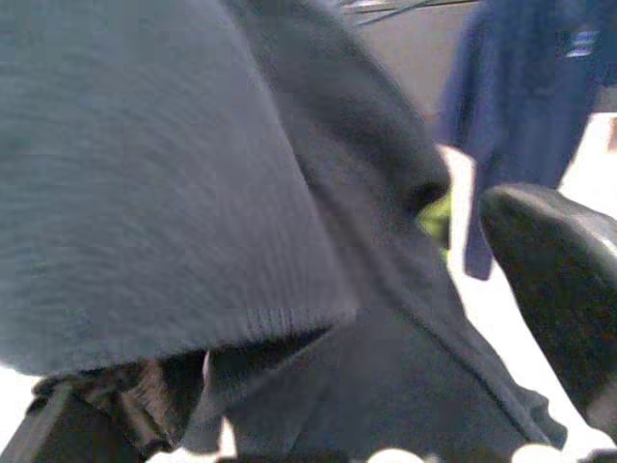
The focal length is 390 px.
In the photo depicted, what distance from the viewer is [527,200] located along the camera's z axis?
82 millimetres

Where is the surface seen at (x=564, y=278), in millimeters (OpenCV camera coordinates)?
(47, 10, 72)

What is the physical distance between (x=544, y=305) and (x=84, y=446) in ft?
0.28

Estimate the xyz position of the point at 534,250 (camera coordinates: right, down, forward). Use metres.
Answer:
(0.046, 0.005, 0.080)

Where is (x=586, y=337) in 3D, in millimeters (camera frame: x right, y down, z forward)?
(48, 19, 68)

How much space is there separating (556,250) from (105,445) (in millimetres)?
84

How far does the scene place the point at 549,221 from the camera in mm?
75

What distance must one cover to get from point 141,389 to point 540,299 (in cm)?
7.6

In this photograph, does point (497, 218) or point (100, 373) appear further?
point (497, 218)

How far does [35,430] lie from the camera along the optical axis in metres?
0.05

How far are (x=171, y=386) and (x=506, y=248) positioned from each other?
0.251 ft

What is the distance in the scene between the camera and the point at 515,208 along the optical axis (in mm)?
85

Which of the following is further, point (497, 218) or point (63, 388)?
point (497, 218)

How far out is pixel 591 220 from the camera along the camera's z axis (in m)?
0.07

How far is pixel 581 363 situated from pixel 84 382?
0.08 meters

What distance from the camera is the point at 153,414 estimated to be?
0.208 ft

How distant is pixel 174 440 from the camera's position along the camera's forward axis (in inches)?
2.62

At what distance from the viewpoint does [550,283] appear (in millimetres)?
76

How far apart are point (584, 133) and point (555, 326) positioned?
718mm

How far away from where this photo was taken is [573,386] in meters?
0.07
